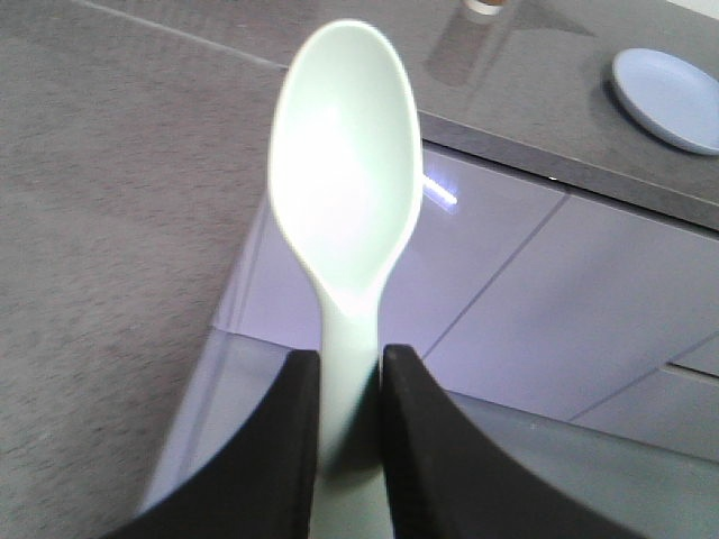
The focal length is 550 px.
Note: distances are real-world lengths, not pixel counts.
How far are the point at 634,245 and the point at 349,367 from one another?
0.824m

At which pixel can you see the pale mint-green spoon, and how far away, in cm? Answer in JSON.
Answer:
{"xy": [347, 191], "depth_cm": 13.8}

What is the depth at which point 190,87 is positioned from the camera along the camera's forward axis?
61.5cm

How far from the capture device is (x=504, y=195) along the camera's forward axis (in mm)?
789

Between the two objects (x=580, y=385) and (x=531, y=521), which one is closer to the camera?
(x=531, y=521)

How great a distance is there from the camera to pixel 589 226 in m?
0.809

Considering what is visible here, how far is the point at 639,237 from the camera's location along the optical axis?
0.811m

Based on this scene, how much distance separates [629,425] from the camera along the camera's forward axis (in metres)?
1.267

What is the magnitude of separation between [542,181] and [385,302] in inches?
15.58

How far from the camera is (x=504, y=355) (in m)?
1.120

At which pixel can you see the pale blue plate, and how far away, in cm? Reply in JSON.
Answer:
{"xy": [672, 99], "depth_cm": 86.2}

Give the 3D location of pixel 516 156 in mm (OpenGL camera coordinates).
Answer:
(215, 114, -730)

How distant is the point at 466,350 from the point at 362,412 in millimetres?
1062

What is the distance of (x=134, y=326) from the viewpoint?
0.433 metres

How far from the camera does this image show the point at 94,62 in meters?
0.600

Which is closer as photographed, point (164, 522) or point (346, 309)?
point (164, 522)

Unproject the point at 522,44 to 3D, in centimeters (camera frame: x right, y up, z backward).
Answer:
(26.3, 30.6, -86.3)

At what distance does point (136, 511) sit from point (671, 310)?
876mm

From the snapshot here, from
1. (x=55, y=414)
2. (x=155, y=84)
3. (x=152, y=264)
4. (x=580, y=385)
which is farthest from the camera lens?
(x=580, y=385)
